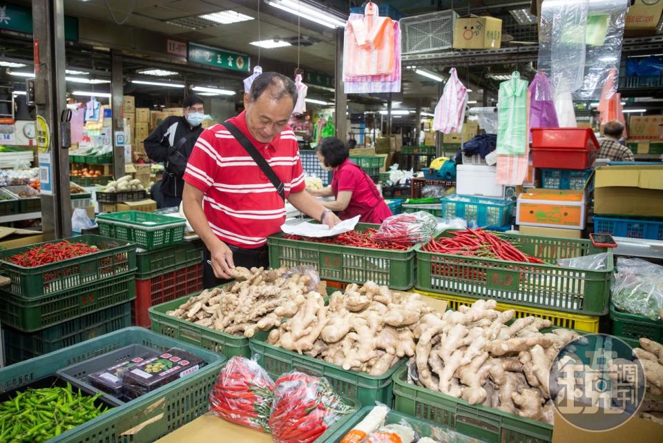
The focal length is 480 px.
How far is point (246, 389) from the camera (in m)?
1.842
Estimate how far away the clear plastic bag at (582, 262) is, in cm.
273.2
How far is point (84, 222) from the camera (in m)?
5.527
